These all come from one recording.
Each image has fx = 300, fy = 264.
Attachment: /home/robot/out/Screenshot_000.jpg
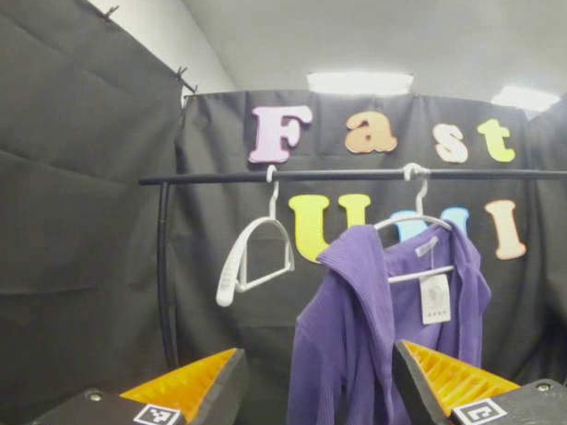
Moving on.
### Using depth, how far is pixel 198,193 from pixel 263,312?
23.9in

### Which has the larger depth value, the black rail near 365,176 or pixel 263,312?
pixel 263,312

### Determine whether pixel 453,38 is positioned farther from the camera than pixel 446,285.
yes

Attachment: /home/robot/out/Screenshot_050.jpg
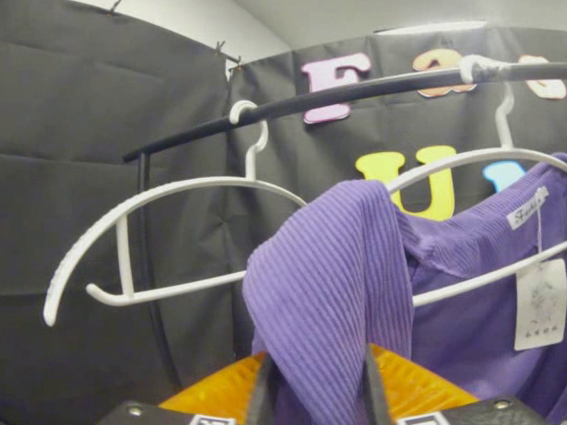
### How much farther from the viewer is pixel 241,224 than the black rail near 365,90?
32.2in

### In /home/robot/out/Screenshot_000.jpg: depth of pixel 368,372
12.0in

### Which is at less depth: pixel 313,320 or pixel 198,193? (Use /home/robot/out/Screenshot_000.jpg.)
pixel 313,320

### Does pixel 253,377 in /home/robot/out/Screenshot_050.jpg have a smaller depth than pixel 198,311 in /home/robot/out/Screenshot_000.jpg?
yes

